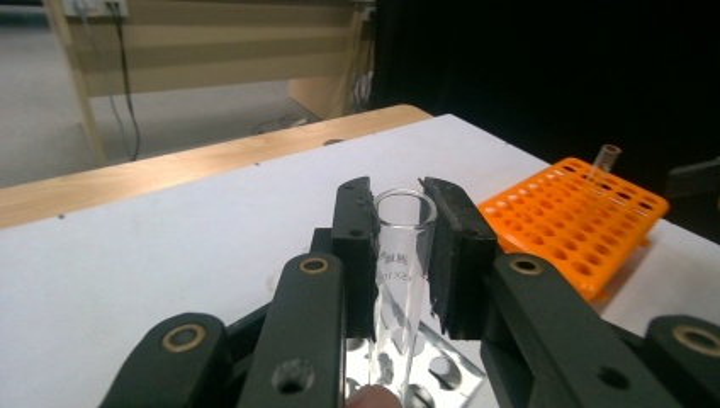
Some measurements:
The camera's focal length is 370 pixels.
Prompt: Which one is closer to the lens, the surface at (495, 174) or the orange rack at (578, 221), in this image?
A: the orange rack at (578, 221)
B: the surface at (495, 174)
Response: A

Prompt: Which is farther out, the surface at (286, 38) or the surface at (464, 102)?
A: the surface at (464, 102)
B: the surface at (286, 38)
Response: B

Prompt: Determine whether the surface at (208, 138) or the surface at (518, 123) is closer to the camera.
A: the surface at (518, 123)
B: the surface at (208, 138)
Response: A

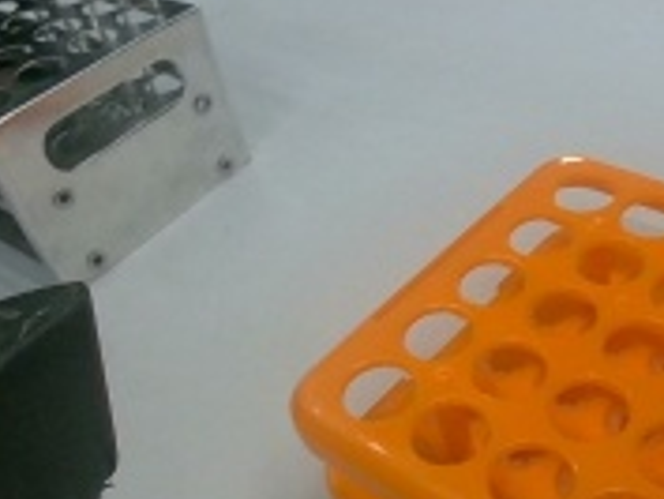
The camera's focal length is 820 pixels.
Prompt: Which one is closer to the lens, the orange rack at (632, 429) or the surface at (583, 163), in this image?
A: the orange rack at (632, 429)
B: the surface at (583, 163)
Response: A

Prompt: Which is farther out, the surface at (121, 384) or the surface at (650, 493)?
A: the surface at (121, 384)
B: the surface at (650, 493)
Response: A

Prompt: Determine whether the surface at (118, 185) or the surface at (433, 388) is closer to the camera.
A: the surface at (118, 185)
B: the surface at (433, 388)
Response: B

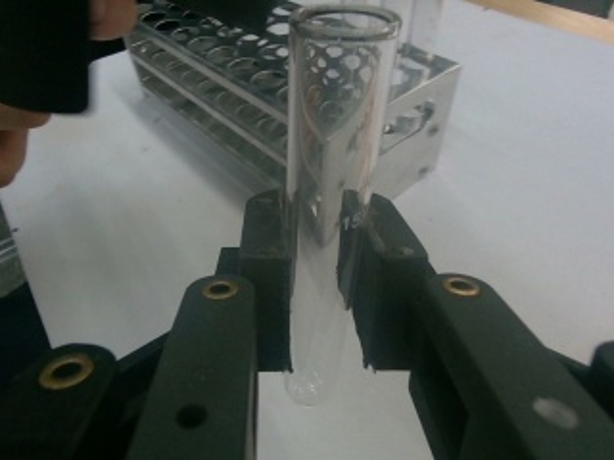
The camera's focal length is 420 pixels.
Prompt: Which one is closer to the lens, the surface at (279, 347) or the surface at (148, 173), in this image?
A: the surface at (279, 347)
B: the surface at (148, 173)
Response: A

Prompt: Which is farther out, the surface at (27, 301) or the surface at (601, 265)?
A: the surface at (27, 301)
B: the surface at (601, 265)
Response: A

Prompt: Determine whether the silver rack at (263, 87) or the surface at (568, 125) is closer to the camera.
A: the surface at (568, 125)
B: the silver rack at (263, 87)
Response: B

